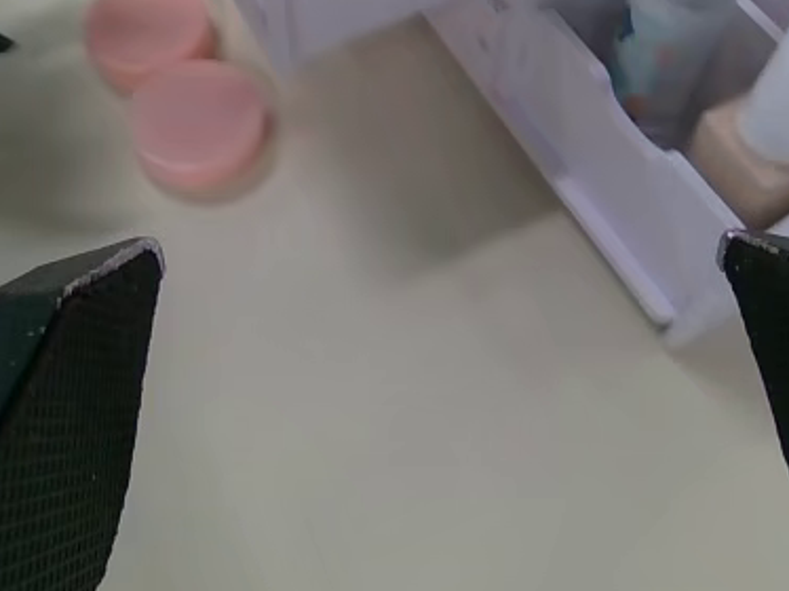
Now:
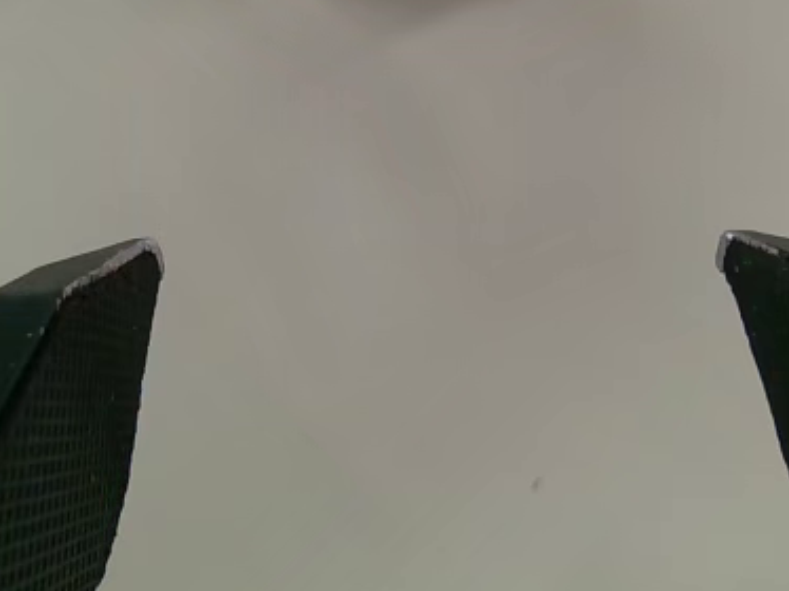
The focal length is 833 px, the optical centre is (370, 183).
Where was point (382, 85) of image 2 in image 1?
[755, 489]
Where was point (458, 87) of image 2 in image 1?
out of view
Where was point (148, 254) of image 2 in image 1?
on the gripper
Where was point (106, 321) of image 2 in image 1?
on the gripper
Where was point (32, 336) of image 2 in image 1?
on the gripper
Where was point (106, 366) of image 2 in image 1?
on the gripper
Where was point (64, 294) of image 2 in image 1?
on the gripper
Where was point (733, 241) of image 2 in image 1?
on the gripper
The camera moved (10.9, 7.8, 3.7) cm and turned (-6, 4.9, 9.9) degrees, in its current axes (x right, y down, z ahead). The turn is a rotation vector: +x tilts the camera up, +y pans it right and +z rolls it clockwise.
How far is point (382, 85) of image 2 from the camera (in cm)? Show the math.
Same point in image 1: (755, 489)
Lens distortion: small
Without the rotation = (755, 489) rotated by (6, -4.9, -9.9) degrees = (699, 325)
Disparity in x = 699 - 382 = 317 px
Pixels from centre = 699 - 370 = 329 px
Depth = (focal length × move right - pixels from centre × move ahead) / disparity = (833 × 10.9 - 329 × 3.7) / 317 = (9079.7 - 1217.3) / 317 = 7862.4 / 317 = 24.8 cm
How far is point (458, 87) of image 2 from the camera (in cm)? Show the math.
Same point in image 1: out of view, so can't triangulate
Depth by eye ≈ 24.4 cm
